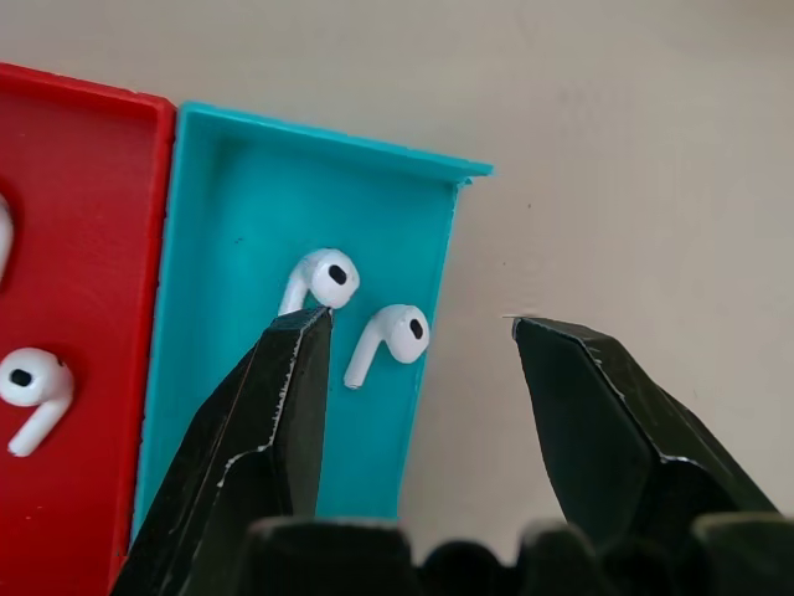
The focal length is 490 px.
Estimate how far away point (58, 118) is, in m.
0.119
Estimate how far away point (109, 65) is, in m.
0.122
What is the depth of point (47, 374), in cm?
12.7
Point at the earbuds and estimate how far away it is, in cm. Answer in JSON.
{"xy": [395, 333], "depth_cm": 13.5}
